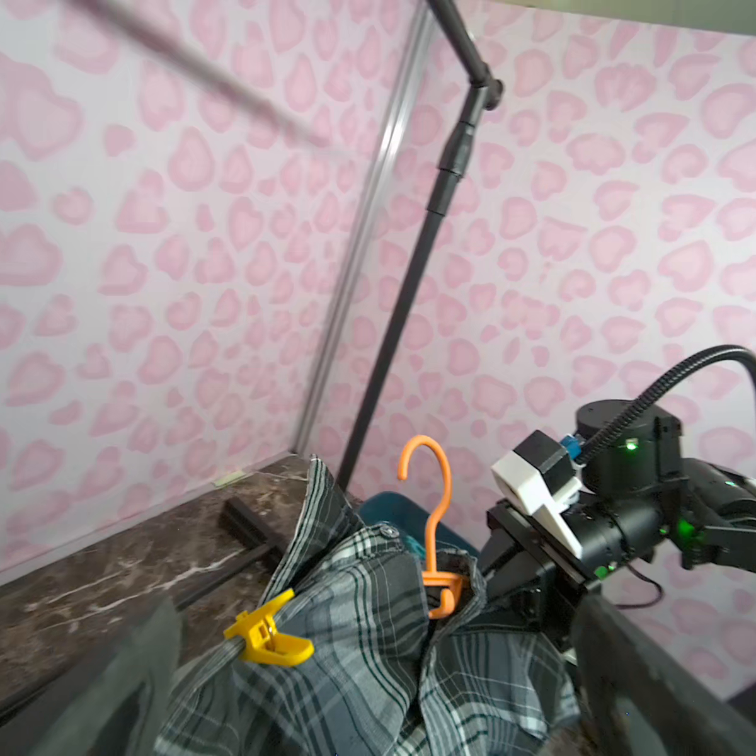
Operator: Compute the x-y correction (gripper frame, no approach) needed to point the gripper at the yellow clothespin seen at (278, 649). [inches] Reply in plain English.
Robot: To point right at the yellow clothespin seen at (278, 649), I need to shift 1.7in left and 4.0in down.
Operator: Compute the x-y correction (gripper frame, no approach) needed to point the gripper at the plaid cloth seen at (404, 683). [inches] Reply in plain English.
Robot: To point right at the plaid cloth seen at (404, 683), I need to shift 0.6in right and 6.6in down.
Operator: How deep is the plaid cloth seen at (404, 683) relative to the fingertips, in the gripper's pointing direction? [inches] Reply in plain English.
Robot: The axial distance from the jaws to the plaid cloth seen at (404, 683) is 3.1in.
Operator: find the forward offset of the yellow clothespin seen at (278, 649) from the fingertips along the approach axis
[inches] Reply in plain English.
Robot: For the fingertips to be even with the yellow clothespin seen at (278, 649), the arm must advance 2.2in.
